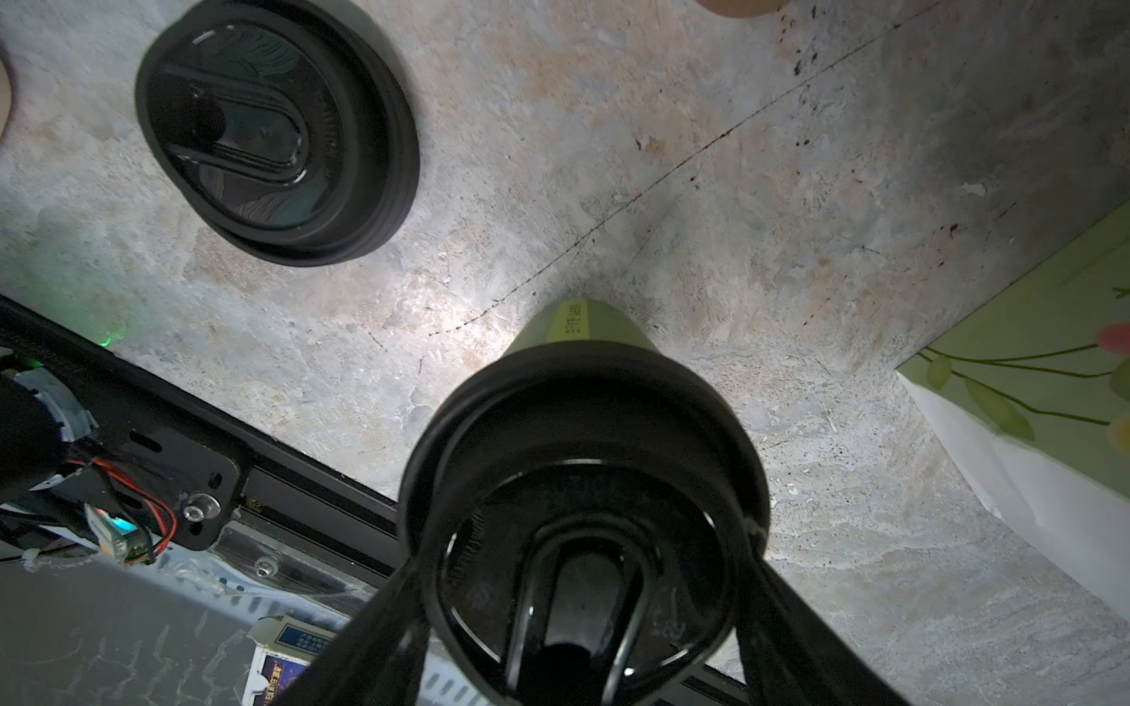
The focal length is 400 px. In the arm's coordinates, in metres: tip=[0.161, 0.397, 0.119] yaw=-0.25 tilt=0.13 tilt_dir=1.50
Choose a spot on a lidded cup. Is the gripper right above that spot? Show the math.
Lidded cup: at (581, 440)
Going straight down, the gripper lands at: (576, 574)
Error right in the picture ≈ 0.001 m
Error up in the picture ≈ 0.040 m
Picture right, in the arm's axes = (cos(yaw), sin(yaw)) = (cos(-0.25), sin(-0.25)) = (0.969, -0.247)
Picture up, in the arm's axes = (-sin(yaw), cos(yaw)) = (0.247, 0.969)
Move = error right × picture right + error up × picture up = 0.001 × (0.969, -0.247) + 0.040 × (0.247, 0.969) = (0.011, 0.039) m
Target = tip + move = (0.161, 0.397) + (0.011, 0.039) = (0.172, 0.436) m
Length of the move = √(0.011² + 0.039²) = 0.041 m
Lined up (within 0.02 m)? 0.041 ≥ 0.02, so no
